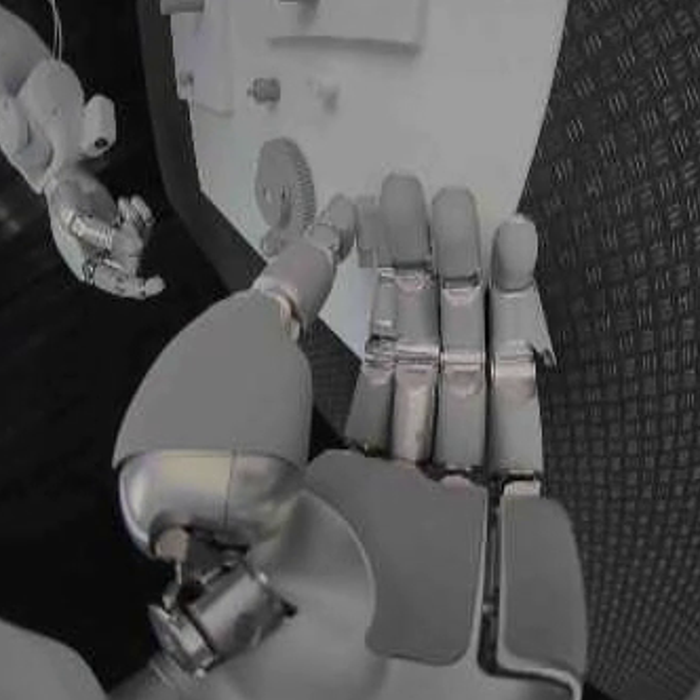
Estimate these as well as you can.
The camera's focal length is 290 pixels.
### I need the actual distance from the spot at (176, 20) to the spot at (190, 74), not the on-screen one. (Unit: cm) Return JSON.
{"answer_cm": 6.9}

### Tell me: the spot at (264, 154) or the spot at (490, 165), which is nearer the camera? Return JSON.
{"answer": "spot at (490, 165)"}

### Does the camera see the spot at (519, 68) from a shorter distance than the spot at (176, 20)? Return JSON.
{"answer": true}

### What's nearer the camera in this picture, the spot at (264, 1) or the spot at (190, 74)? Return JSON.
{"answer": "spot at (264, 1)"}

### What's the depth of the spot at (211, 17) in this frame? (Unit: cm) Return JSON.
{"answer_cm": 14.0}

